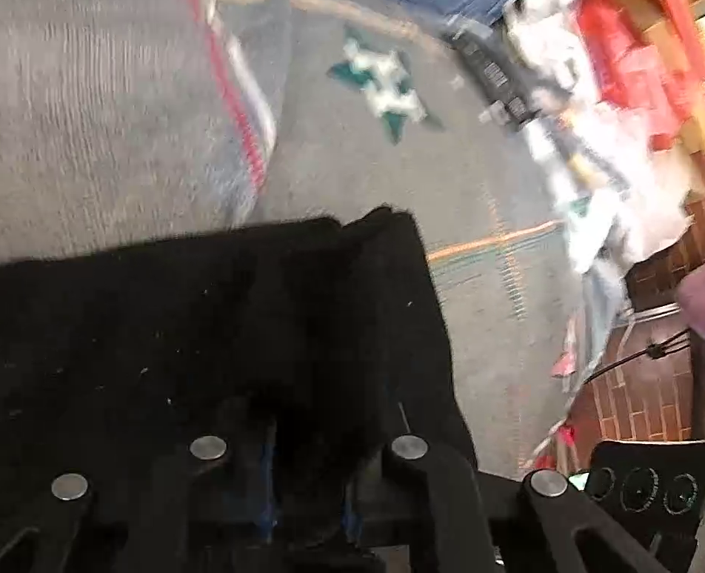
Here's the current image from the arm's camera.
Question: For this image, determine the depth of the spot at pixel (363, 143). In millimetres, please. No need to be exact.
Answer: roughly 253 mm

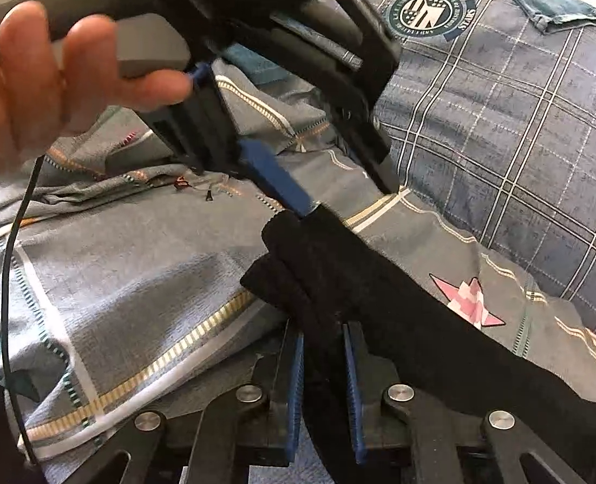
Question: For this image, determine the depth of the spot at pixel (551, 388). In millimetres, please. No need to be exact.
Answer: roughly 159 mm

